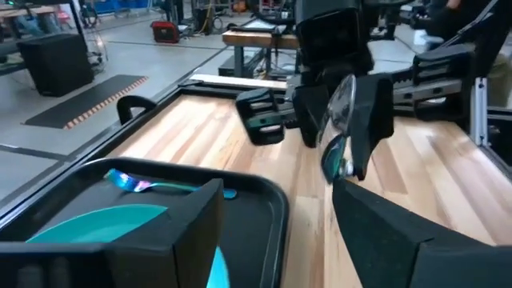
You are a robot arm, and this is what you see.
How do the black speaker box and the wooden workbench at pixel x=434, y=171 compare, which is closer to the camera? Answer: wooden workbench
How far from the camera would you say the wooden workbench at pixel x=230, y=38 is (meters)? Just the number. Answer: 1.698
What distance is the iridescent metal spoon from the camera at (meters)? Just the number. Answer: 0.410
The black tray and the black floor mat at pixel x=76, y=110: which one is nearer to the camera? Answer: black tray
